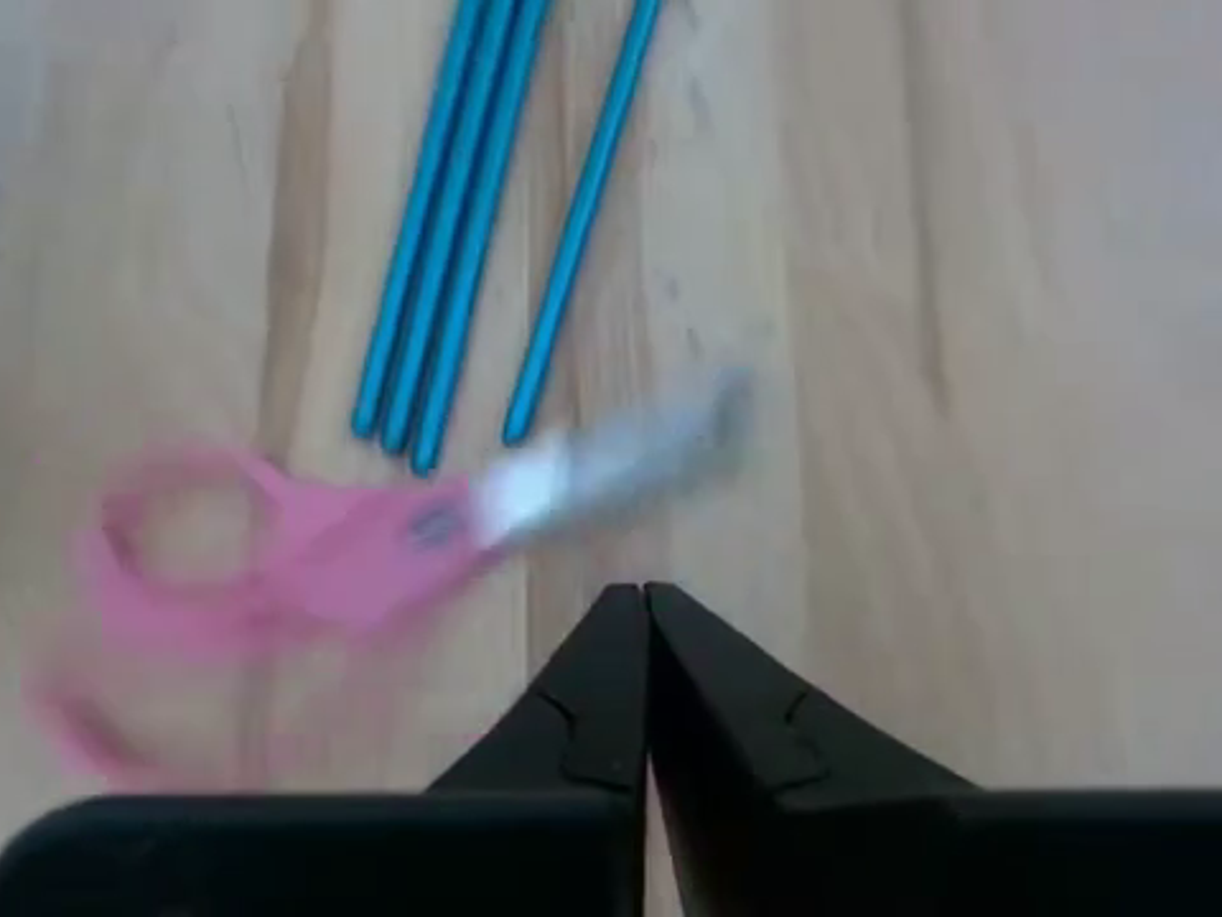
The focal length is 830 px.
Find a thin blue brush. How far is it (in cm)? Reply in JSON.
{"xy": [512, 75], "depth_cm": 14.8}
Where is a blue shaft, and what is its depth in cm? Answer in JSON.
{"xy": [525, 424], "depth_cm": 13.8}
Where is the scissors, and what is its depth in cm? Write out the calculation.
Position in the image: (365, 551)
Endpoints: (80, 575), (674, 488)
Apparent size = √((674 - 80)² + (575 - 488)²) = 600 px
True size ≈ 10.1 cm
Distance = focal length × true size / apparent size = 830 × 10.1 / 600 = 14.0 cm
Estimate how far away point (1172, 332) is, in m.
0.138
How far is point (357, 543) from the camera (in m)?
0.137
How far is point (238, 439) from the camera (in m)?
0.141
